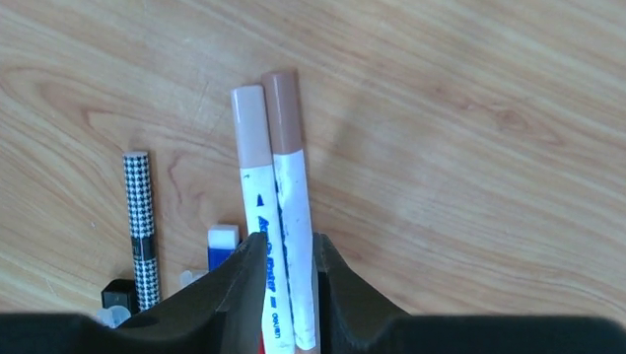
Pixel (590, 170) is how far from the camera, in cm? Approx. 16.6 cm.
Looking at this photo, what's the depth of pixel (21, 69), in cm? Approx. 16.8 cm.
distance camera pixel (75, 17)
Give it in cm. Approx. 16.1 cm.
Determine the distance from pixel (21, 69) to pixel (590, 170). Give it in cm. Approx. 22.9 cm.
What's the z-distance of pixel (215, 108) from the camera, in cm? Approx. 16.8 cm.
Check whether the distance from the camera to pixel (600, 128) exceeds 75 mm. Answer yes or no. Yes.
